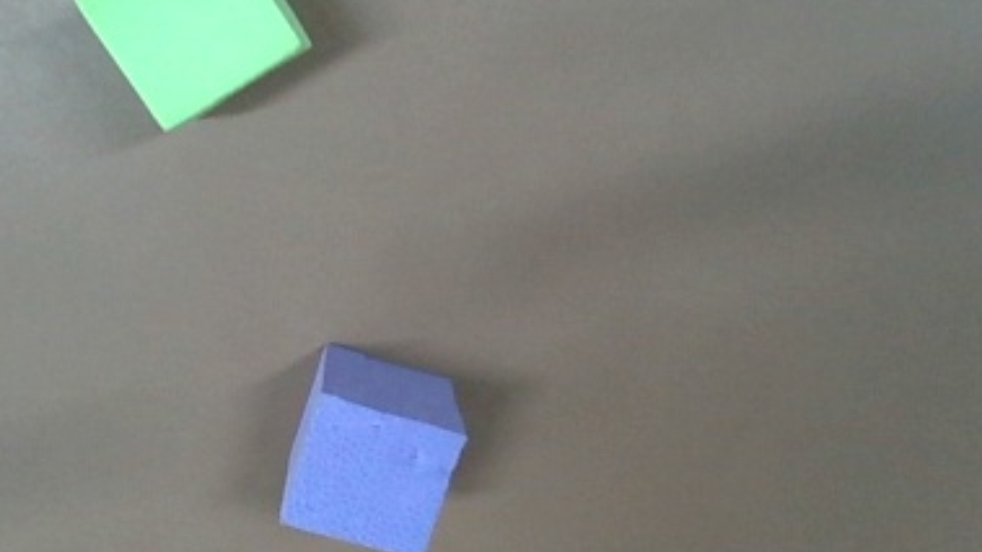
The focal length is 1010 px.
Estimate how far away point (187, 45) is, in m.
0.36
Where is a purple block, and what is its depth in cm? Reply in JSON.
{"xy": [382, 431], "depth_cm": 39.6}
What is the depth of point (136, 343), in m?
0.45
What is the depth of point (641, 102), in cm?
42.9
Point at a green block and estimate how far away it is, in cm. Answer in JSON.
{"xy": [193, 16], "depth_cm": 36.1}
